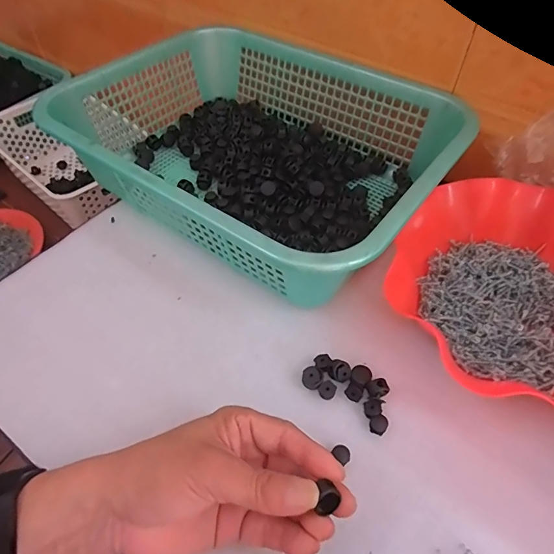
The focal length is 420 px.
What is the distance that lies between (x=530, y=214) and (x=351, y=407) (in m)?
0.256

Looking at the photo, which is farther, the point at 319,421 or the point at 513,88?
the point at 513,88

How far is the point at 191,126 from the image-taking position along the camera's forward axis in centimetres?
55.0

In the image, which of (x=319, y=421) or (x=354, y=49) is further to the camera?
(x=354, y=49)

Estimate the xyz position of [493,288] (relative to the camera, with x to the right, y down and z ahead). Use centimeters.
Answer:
(19.7, 1.0, 37.7)

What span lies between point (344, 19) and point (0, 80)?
0.875 metres

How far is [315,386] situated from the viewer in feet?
1.084

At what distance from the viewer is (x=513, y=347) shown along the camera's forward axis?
1.112 feet

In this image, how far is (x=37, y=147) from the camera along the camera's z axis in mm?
867

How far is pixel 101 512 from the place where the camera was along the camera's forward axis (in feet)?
0.771

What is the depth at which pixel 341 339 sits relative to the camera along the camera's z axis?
362 millimetres

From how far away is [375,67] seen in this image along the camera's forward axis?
1.544ft

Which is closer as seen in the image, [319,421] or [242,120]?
[319,421]

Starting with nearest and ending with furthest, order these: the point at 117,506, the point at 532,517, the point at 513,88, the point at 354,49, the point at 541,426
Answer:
the point at 117,506
the point at 532,517
the point at 541,426
the point at 513,88
the point at 354,49

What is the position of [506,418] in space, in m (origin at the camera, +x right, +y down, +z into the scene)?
(0.173, 0.106, 0.312)

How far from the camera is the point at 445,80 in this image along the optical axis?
439 mm

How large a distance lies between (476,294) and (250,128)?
33.9 centimetres

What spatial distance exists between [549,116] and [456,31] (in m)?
0.123

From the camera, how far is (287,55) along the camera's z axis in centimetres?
52.3

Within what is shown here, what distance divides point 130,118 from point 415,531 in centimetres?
51.7

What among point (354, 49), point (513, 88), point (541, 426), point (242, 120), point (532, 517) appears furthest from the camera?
point (242, 120)

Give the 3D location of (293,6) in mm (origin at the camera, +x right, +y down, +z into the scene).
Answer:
(20, -330, 506)
